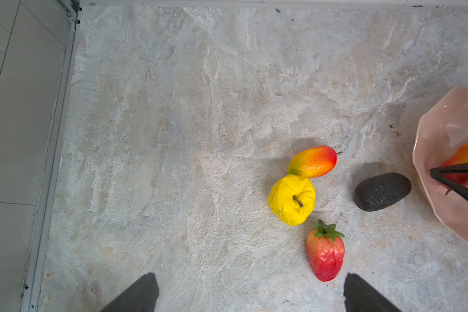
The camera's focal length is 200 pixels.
Prompt: Am I to the right of the strawberry at <325, 252>, meaning I should slide left? Answer in JSON.
Response: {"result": false}

Prompt: Is the gripper going to be short of the strawberry at <325, 252> even after moving 300mm in the direction it points? Answer in JSON.
Response: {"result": false}

